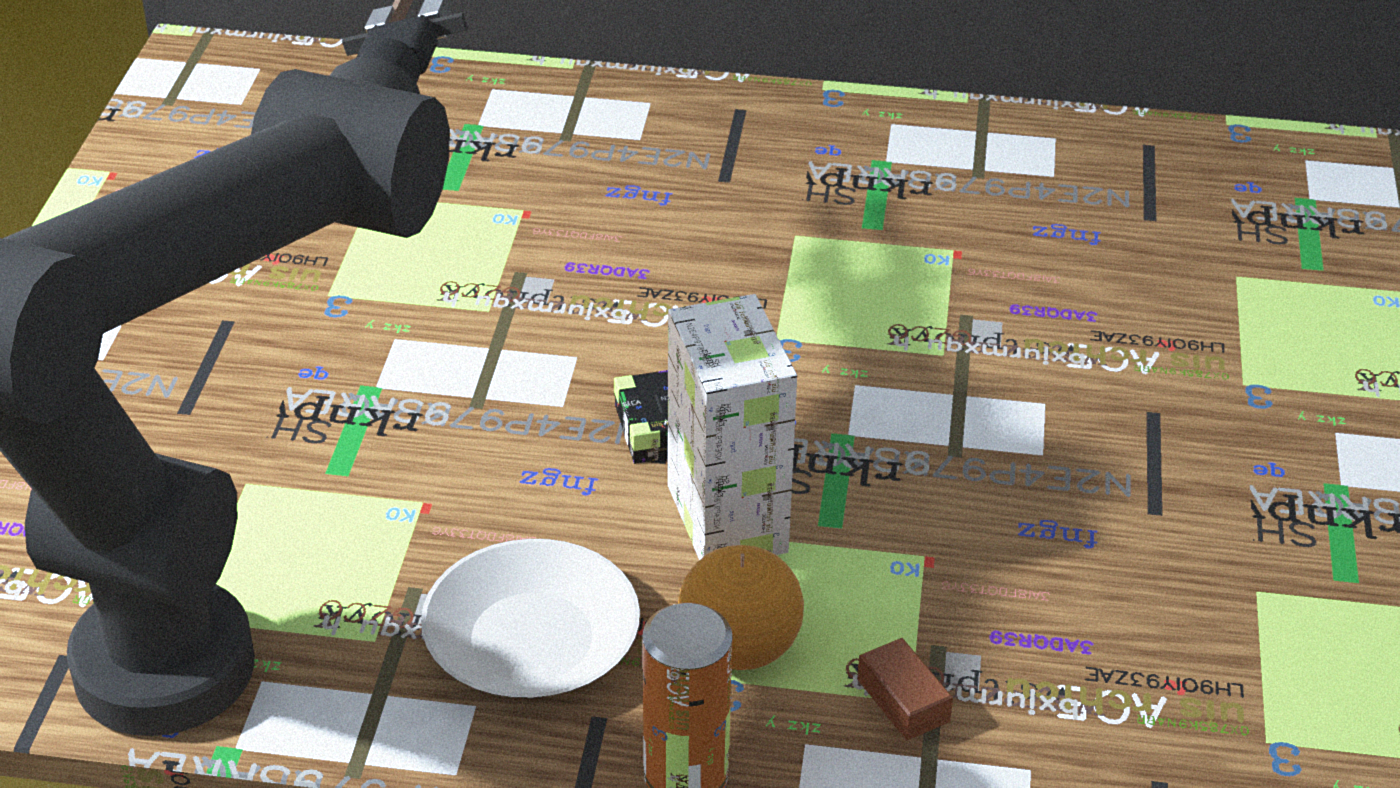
2 m: is the box at x=730, y=425 farther than that from the camera?
Answer: no
Guess how far the point at x=702, y=264 is from the lens.
Answer: 1.81 m
is the can at x=686, y=697 further away than 2.2 m from cam
Answer: no
The plate at x=530, y=618 or the point at x=1086, y=148, farther from camera?
Answer: the point at x=1086, y=148
distance from camera to the point at x=776, y=467?
Answer: 1.50 m
what depth is the block at x=904, y=688 at
Answer: 1.43 m
